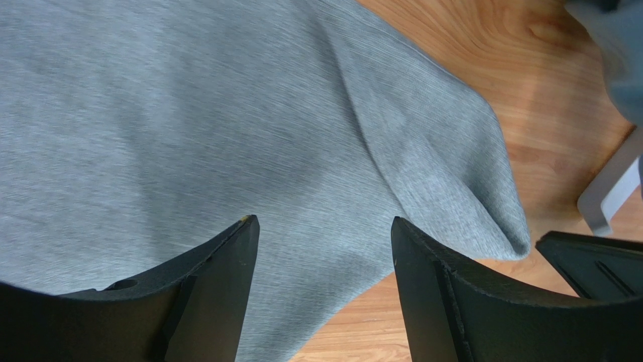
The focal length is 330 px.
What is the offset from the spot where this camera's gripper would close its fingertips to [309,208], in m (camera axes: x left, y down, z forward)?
(0.010, -0.003, 0.062)

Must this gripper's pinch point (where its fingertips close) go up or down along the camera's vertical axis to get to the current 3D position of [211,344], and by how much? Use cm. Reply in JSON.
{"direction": "down", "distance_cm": 2.5}

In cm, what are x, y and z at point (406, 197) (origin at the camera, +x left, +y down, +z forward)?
(-5.7, 0.9, 23.3)

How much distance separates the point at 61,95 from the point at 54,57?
0.016 m

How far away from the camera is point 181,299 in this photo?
7.1 cm

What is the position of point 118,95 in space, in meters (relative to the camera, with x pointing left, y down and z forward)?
(0.101, -0.043, 0.157)

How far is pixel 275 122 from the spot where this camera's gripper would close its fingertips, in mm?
73

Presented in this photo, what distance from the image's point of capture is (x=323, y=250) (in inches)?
8.81

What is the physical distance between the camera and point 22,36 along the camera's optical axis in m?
0.138

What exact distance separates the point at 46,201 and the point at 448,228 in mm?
246

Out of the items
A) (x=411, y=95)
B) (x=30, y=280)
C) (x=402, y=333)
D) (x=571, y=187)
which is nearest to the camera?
(x=30, y=280)

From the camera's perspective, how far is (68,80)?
148mm

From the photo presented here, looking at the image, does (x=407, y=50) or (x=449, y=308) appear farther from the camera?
(x=407, y=50)

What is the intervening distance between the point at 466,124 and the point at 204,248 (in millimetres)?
205

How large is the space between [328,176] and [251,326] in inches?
4.48

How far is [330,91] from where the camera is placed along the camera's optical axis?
0.639 feet

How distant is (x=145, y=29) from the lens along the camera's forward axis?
6.04 inches

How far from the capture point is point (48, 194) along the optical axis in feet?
0.517

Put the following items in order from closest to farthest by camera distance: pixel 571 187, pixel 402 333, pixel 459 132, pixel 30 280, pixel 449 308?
1. pixel 449 308
2. pixel 30 280
3. pixel 459 132
4. pixel 402 333
5. pixel 571 187

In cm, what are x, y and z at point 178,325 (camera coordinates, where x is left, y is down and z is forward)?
(3.2, 3.0, 6.9)

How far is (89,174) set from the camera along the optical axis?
6.35 inches

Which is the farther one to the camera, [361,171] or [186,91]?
[361,171]

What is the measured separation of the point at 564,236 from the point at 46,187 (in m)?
0.346

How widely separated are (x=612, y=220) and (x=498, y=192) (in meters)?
0.201

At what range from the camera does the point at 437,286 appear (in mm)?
87

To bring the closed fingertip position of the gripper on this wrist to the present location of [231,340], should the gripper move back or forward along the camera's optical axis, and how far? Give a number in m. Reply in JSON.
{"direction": "back", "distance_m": 0.040}

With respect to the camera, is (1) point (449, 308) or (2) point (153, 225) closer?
(1) point (449, 308)
